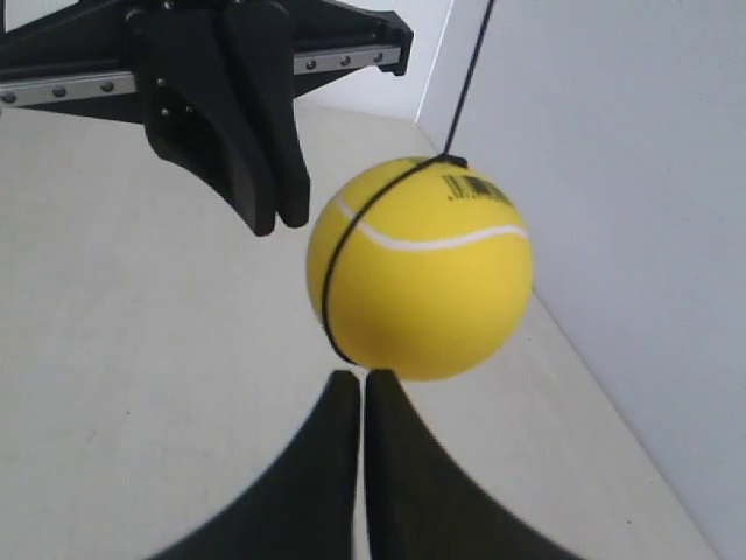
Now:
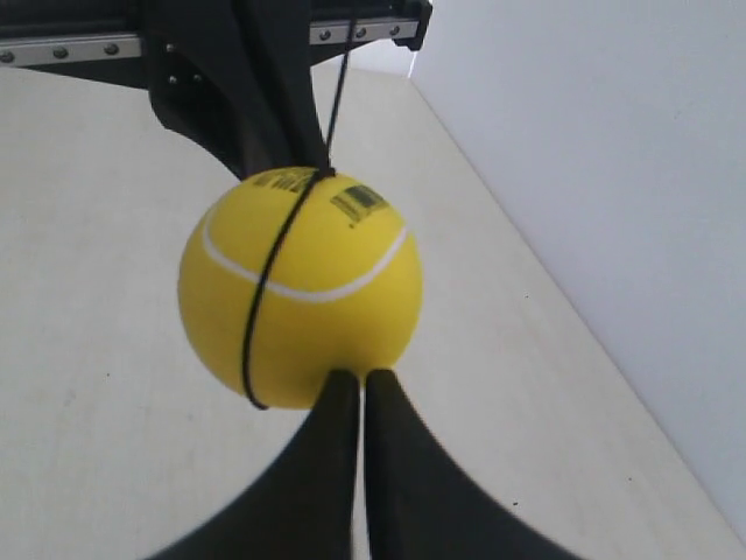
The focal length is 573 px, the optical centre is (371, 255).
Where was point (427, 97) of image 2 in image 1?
[432, 141]
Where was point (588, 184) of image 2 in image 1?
[586, 231]
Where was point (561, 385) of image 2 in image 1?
[562, 427]
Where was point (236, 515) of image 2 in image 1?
on the gripper
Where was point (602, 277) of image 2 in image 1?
[601, 320]
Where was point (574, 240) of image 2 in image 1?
[574, 284]
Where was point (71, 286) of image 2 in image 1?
[93, 326]
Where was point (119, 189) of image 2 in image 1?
[139, 232]
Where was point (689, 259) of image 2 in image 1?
[683, 306]
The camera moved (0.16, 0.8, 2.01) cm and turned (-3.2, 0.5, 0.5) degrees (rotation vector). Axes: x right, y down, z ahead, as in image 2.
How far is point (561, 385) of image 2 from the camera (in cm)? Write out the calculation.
Match in image 1: (562, 427)
Lens distortion: small
With the camera's turn undone = (562, 427) rotated by (3.2, -0.5, -0.5) degrees = (555, 391)
Disparity in x = 555 - 561 = -6 px, too small to triangulate
Depth ≈ 41.4 cm
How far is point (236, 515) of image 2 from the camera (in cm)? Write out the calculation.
Match in image 1: it moves with the camera, so can't triangulate
Depth ≈ 6.7 cm
